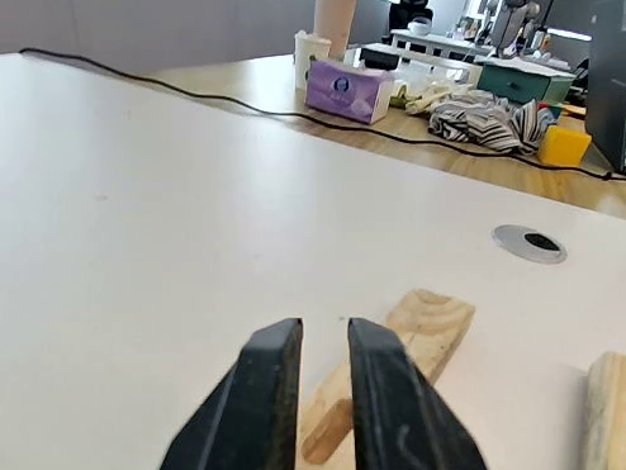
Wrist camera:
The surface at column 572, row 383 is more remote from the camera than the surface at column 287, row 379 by 0.11 metres.
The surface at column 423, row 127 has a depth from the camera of 0.70 metres.
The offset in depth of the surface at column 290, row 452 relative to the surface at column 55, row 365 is -0.09 metres.
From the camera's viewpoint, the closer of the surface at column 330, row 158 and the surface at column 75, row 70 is the surface at column 330, row 158.
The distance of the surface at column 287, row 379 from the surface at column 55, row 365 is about 0.14 metres.
